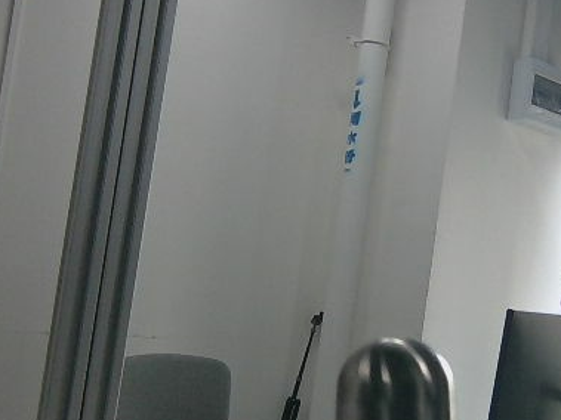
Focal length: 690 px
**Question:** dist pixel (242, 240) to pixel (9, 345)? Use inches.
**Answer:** About 37.2 in.

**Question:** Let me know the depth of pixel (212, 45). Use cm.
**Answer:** I'd say 280.4 cm.

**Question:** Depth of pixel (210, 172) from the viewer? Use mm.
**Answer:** Maybe 2801 mm.

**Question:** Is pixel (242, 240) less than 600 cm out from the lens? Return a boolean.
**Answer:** true

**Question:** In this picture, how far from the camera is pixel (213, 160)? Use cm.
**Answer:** About 280.8 cm from the camera.

